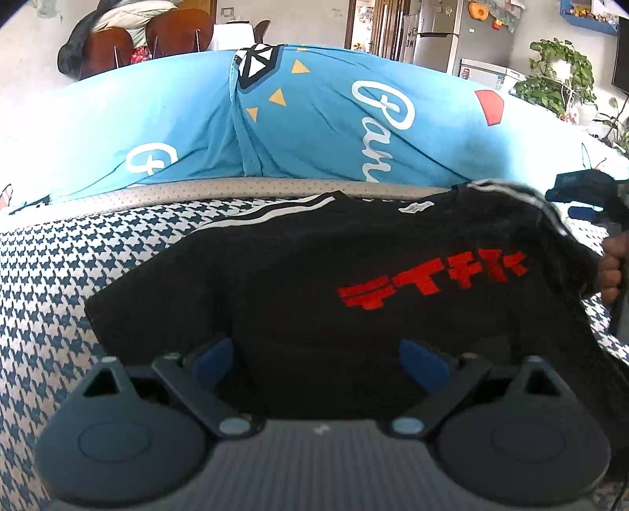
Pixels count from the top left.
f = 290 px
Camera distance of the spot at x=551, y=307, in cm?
22.0 centimetres, roughly.

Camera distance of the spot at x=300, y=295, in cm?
20.7 centimetres, roughly.

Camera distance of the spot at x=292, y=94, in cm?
29.2 centimetres, roughly.

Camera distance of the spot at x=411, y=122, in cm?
32.3 centimetres, roughly.

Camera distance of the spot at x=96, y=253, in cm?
23.1 centimetres, roughly.

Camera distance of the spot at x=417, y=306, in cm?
21.0 centimetres, roughly.

